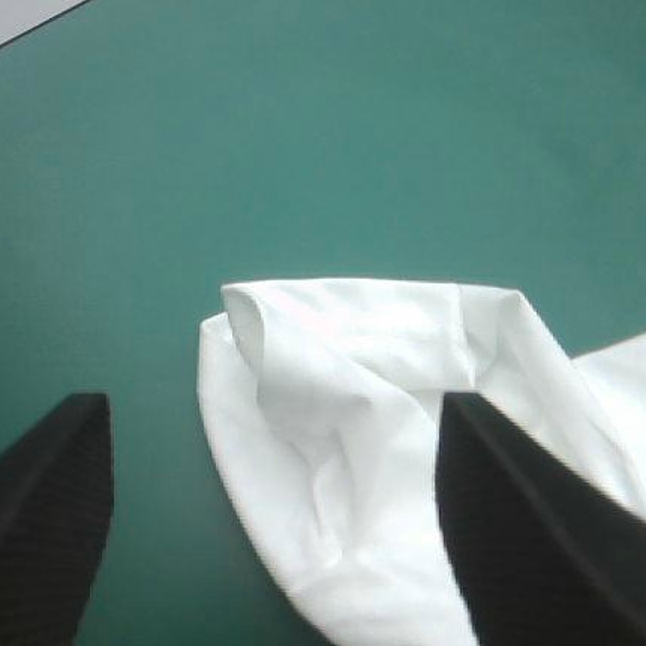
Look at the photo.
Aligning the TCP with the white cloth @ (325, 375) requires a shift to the right.
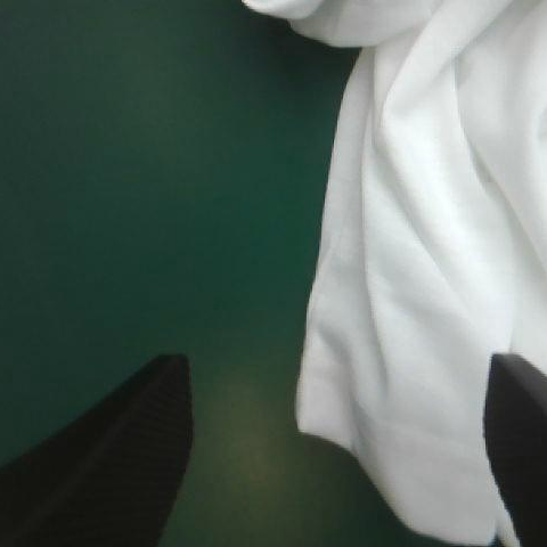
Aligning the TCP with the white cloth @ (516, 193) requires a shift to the right.
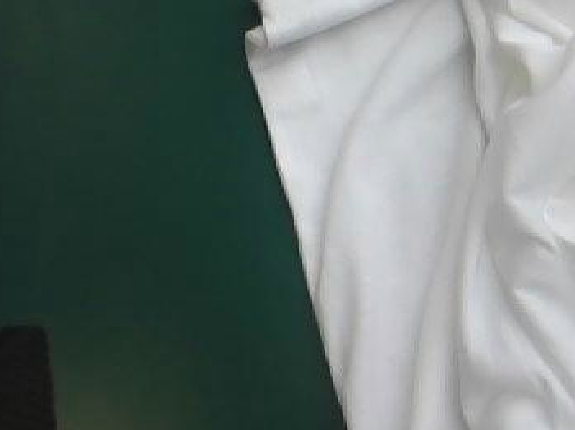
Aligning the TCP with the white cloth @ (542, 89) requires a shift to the right.
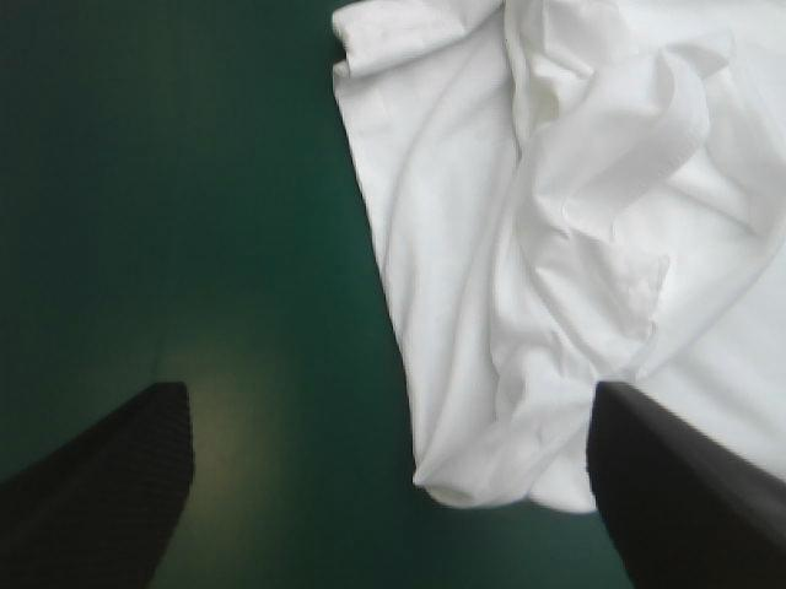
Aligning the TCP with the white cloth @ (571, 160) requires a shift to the right.
